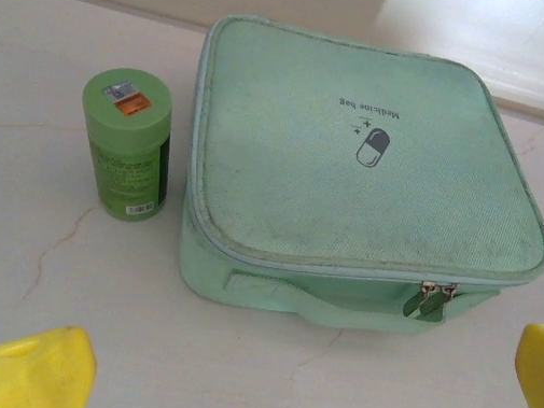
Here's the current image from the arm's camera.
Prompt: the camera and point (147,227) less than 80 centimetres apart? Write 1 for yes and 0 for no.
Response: 1

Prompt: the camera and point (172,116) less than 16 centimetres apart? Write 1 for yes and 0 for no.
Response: 0

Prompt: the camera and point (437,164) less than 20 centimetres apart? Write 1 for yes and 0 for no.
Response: 0

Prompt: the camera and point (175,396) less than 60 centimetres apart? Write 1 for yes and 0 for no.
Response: 1

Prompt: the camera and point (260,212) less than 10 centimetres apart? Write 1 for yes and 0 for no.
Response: 0

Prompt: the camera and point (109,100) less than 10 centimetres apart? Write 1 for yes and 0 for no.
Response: 0

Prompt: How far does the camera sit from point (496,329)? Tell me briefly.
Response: Seen from the camera, point (496,329) lies at a depth of 35 centimetres.

